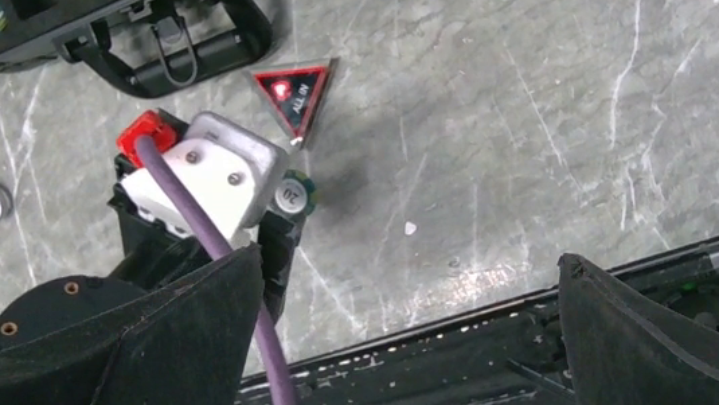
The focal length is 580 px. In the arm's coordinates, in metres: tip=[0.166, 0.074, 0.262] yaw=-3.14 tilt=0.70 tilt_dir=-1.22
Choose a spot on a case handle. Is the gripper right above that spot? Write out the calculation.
Case handle: at (176, 51)
Spot straight below the gripper: (525, 136)
Error right in the picture: about -0.255 m
Error up in the picture: about 0.054 m
Picture right, in the arm's axes = (cos(yaw), sin(yaw)) = (cos(-3.14), sin(-3.14)) = (-1.000, -0.002)
Picture up, in the arm's axes = (-sin(yaw), cos(yaw)) = (0.002, -1.000)
Move = error right * picture right + error up * picture up = -0.255 * (-1.000, -0.002) + 0.054 * (0.002, -1.000) = (0.255, -0.053) m
Target = tip + move = (0.166, 0.074) + (0.255, -0.053) = (0.421, 0.021) m
Distance to move = sqrt(0.255^2 + (-0.053)^2) = 0.260 m
Lined up (within 0.02 m)? 0.260 >= 0.02, so no
